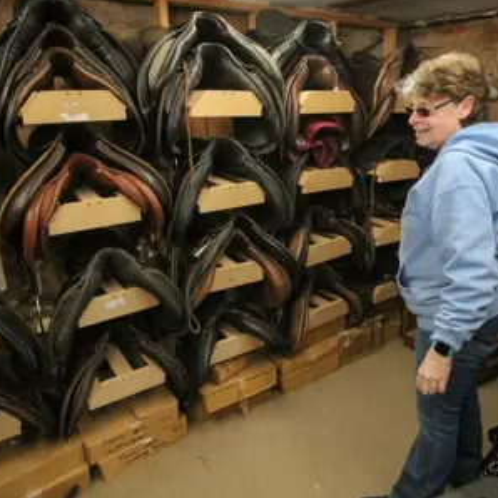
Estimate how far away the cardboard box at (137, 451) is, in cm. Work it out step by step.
Edge pixels: (99, 473), (187, 424)
Physical size ≈ 41.4 cm
Apparent size = sqrt((187 - 99)^2 + (473 - 424)^2) = 101 px
Focal length ≈ 430 px
Depth = focal length * physical size / apparent size = 430 * 41.4 / 101 = 176.3 cm
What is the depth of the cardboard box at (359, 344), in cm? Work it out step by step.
Edge pixels: (339, 353), (380, 335)
Physical size ≈ 25.8 cm
Apparent size = sqrt((380 - 339)^2 + (353 - 335)^2) = 45 px
Depth = focal length * physical size / apparent size = 430 * 25.8 / 45 = 246.5 cm
